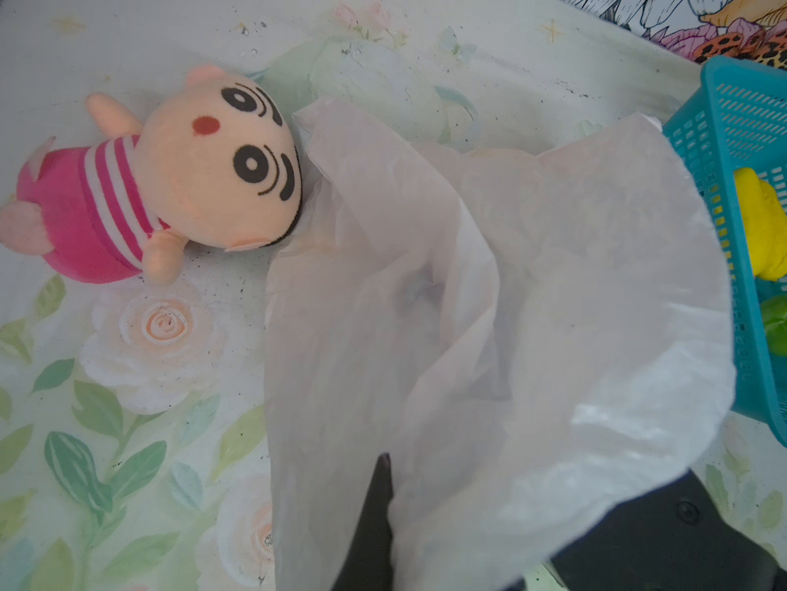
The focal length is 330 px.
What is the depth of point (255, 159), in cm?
22.0
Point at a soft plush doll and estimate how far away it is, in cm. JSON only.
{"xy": [190, 175], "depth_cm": 20.4}
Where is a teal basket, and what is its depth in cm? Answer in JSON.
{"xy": [768, 119], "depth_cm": 40.9}
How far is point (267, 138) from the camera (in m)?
0.227
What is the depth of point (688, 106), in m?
0.365
